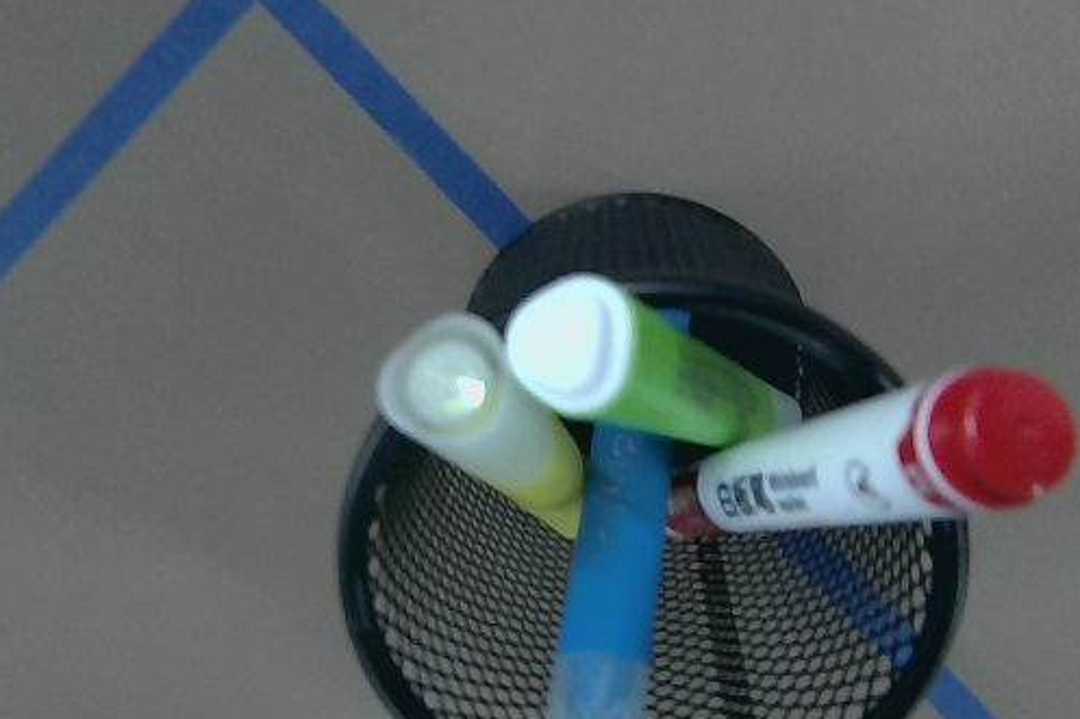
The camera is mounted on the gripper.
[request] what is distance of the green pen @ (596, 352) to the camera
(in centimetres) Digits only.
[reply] 11
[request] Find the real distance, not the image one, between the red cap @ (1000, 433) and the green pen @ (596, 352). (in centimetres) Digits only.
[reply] 4
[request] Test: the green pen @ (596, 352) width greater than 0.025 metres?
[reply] no
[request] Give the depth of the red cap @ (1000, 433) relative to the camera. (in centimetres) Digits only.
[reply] 10
